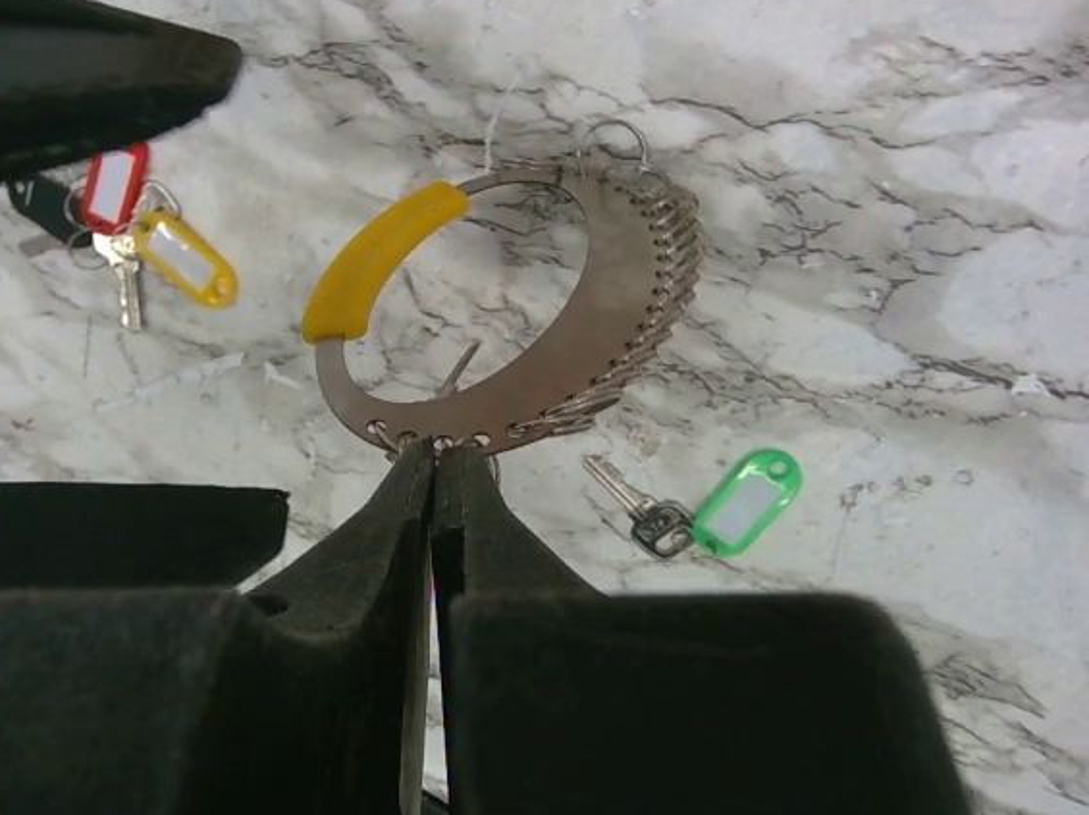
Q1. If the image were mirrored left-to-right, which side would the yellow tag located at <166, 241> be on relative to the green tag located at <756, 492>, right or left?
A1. right

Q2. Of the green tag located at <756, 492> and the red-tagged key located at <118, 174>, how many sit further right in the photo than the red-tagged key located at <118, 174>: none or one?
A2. one

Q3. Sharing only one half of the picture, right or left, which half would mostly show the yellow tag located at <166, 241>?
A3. left

